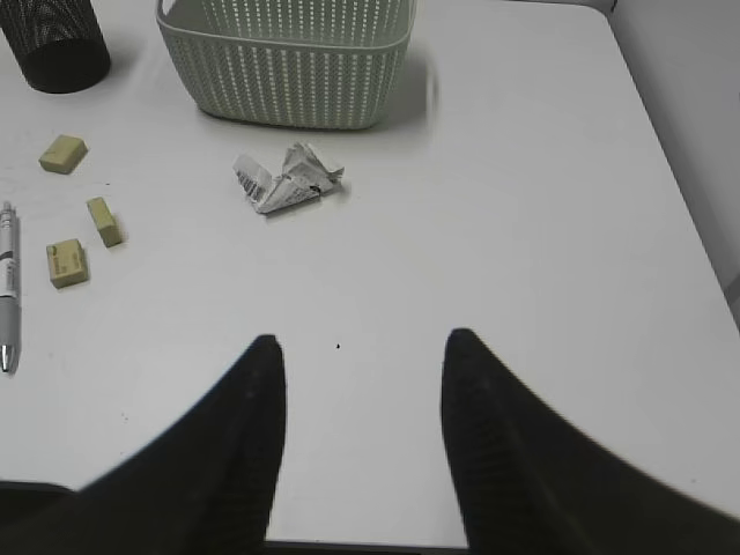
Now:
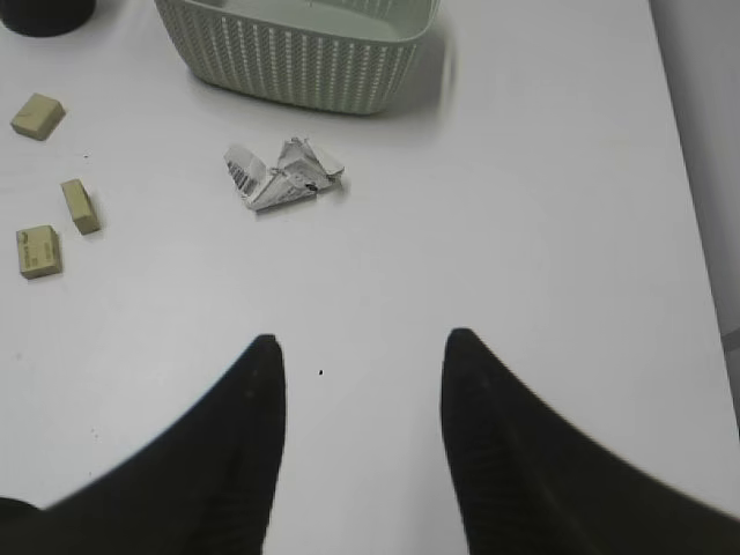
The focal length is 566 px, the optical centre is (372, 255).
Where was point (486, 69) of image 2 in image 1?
[466, 85]
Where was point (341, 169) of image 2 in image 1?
[341, 168]
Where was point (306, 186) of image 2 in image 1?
[311, 188]
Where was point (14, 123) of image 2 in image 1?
[42, 159]
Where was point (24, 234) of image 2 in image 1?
[54, 247]
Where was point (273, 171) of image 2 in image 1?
[279, 179]
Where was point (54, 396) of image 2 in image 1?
[85, 386]
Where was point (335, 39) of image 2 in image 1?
[326, 52]
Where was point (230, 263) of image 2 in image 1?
[245, 259]
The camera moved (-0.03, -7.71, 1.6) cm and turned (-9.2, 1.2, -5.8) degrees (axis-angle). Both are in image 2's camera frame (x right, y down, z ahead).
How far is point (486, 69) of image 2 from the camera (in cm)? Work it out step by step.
In image 1: (466, 85)
Lens distortion: small
With the camera's turn undone = (466, 85) rotated by (9.2, -1.2, 5.8) degrees = (482, -8)
Disparity in y = -8 - 69 = -77 px
Pixels from centre = -8 - 255 = -263 px
Depth = (focal length · move down - pixels from centre · move ahead) / disparity = (566 · (-7.71) - (-263) · 1.6) / (-77) = (-4363.86 - (-420.8)) / (-77) = -3943.06 / (-77) = 51.2 cm
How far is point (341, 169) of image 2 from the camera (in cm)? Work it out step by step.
In image 1: (341, 168)
Lens distortion: small
With the camera's turn undone = (341, 168) rotated by (9.2, -1.2, 5.8) degrees = (342, 68)
Disparity in y = 68 - 169 = -101 px
Pixels from centre = 68 - 255 = -187 px
Depth = (focal length · move down - pixels from centre · move ahead) / disparity = (566 · (-7.71) - (-187) · 1.6) / (-101) = (-4363.86 - (-299.2)) / (-101) = -4064.66 / (-101) = 40.2 cm
